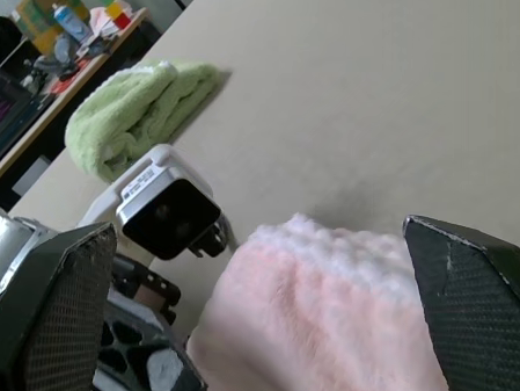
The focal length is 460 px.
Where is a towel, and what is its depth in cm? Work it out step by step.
Pixel: (133, 114)
Opposite edges: (76, 164), (192, 62)
Size in pixels = sqrt((192 - 76)^2 + (164 - 62)^2) = 154 px
Real size ≈ 15.9 cm
Depth = focal length * real size / size in pixels = 460 * 15.9 / 154 = 47.5 cm
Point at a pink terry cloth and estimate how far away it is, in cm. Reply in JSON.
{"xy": [310, 347], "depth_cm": 17.2}
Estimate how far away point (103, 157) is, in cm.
44.4
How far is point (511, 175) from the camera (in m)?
0.192
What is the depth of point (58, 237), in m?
0.087
